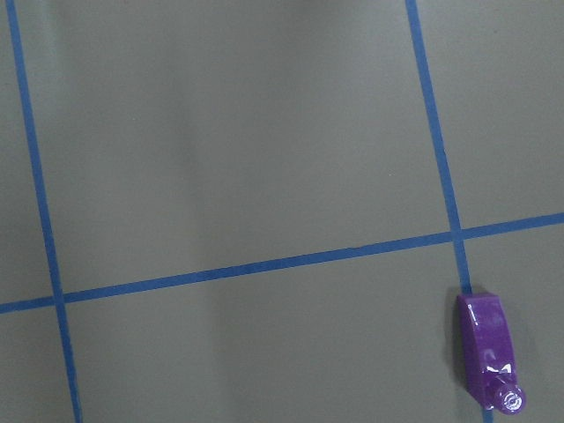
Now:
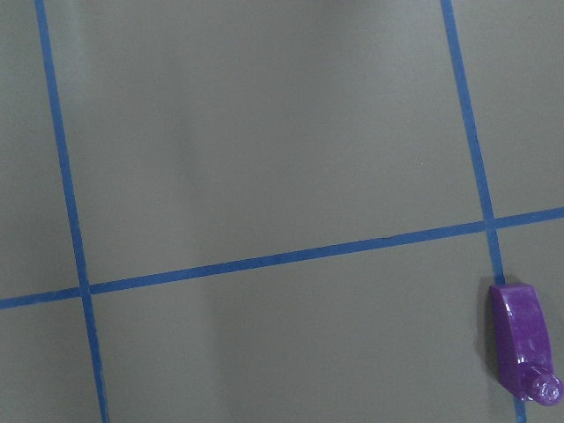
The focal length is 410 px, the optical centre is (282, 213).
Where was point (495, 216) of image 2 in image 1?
[462, 227]
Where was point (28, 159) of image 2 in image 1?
[2, 168]
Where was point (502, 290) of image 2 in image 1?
[468, 300]
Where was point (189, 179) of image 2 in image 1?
[161, 189]
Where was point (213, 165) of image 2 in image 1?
[185, 175]
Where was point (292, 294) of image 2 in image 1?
[262, 303]
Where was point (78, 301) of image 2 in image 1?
[52, 310]
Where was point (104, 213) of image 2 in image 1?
[77, 223]
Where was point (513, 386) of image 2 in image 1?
[478, 394]
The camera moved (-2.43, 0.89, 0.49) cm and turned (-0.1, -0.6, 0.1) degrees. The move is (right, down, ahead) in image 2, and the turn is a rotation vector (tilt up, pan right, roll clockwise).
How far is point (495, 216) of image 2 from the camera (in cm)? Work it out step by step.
Same point in image 1: (462, 227)
Lens distortion: small
With the camera's turn undone = (462, 227) rotated by (0.1, 0.6, -0.1) degrees = (467, 226)
Parallax in x = 467 - 495 = -28 px
Pixels from centre = 467 - 282 = 185 px
Depth = (focal length * move right - pixels from centre * move ahead) / parallax = (410 * (-2.43) - 185 * 0.49) / (-28) = (-996.3 - 90.65) / (-28) = -1086.95 / (-28) = 38.8 cm
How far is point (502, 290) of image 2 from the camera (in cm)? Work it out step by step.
Same point in image 1: (468, 300)
Lens distortion: small
With the camera's turn undone = (468, 300) rotated by (0.1, 0.6, -0.1) degrees = (473, 299)
Parallax in x = 473 - 502 = -29 px
Pixels from centre = 473 - 282 = 191 px
Depth = (focal length * move right - pixels from centre * move ahead) / parallax = (410 * (-2.43) - 191 * 0.49) / (-29) = (-996.3 - 93.59) / (-29) = -1089.89 / (-29) = 37.6 cm
